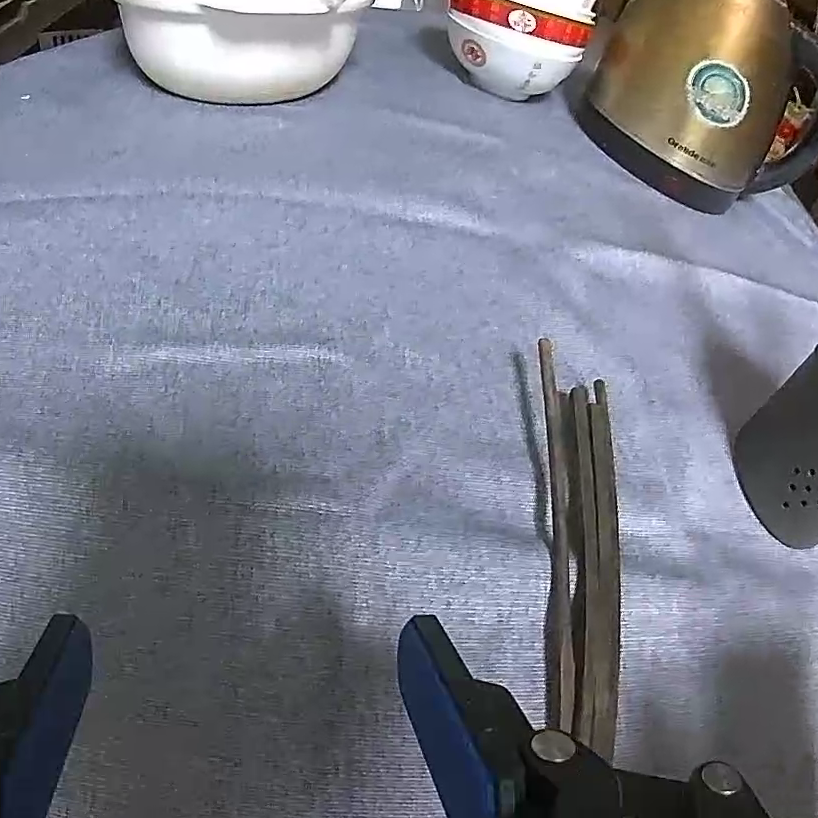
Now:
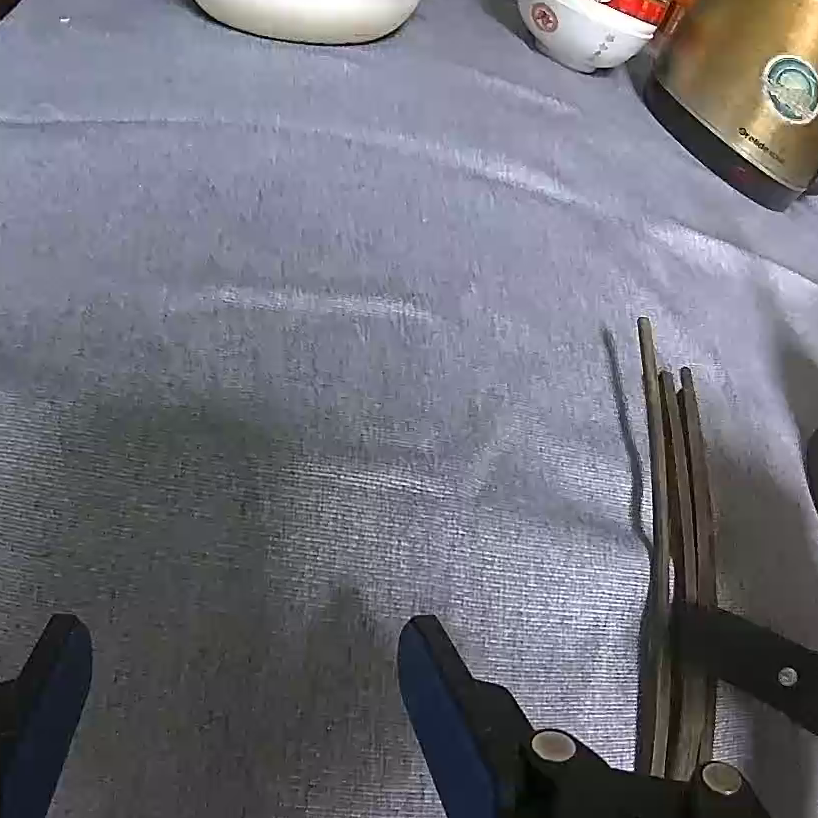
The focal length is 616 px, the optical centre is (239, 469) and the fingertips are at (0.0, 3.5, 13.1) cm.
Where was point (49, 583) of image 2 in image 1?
[20, 603]
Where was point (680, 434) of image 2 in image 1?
[586, 444]
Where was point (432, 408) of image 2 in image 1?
[340, 439]
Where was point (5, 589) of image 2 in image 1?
out of view
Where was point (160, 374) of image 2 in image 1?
[106, 426]
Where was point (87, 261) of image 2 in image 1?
[45, 330]
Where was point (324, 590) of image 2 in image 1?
[244, 599]
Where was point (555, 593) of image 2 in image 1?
[456, 594]
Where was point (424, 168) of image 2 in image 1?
[346, 219]
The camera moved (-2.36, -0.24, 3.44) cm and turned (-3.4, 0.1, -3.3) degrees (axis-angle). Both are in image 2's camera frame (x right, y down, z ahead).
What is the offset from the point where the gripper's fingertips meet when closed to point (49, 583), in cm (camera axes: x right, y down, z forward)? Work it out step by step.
In image 1: (20, 603)
Lens distortion: too large to triangulate
Depth by eye ≈ 15.7 cm
Right of the camera ≈ -5.1 cm
Down from the camera ≈ 3.0 cm
Offset = (right, down, depth) − fingertips = (-5.1, 3.0, 15.7) − (0.0, 3.5, 13.1) = (-5.1, -0.5, 2.6) cm
Would closing now pinch that exact spot? no
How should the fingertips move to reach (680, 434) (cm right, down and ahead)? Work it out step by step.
In image 1: (586, 444)
Lens distortion: too large to triangulate
Depth by eye ≈ 18.9 cm
Right of the camera ≈ 16.7 cm
Down from the camera ≈ -1.3 cm
Offset = (right, down, depth) − fingertips = (16.7, -1.3, 18.9) − (0.0, 3.5, 13.1) = (16.7, -4.8, 5.8) cm
Would closing now pinch that exact spot? no
